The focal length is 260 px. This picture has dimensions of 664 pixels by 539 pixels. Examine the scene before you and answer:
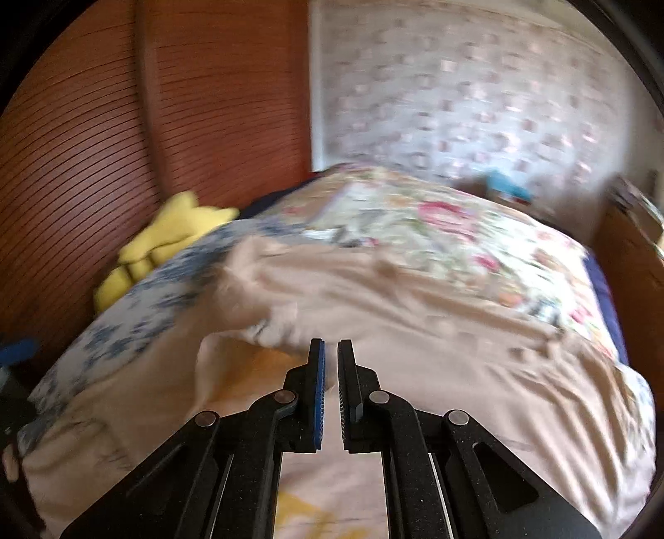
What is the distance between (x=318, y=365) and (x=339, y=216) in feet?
2.61

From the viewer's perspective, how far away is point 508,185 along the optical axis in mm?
1308

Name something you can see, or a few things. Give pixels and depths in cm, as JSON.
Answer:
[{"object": "floral bed cover", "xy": [435, 232], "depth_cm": 79.5}, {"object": "yellow plush toy", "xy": [165, 245], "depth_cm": 45.7}, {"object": "beige T-shirt", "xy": [415, 344], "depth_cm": 17.7}]

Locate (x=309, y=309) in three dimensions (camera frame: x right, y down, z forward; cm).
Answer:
(-1.8, 2.2, 21.1)

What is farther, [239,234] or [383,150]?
[383,150]

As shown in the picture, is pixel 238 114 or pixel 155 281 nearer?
pixel 155 281

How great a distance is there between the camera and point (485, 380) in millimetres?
148

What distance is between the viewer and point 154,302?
0.22m

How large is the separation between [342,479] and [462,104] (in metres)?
1.91

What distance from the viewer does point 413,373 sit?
15.9cm

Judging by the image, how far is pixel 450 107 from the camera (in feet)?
4.29

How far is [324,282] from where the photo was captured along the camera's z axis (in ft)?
0.77

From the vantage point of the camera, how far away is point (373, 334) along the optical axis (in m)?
0.19

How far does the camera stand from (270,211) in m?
0.77

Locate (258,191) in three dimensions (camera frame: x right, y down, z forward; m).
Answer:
(-0.284, -0.352, 0.948)

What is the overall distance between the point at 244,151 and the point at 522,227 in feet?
3.75

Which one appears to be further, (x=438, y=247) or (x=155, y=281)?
(x=438, y=247)

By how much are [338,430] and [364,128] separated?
2.03 meters
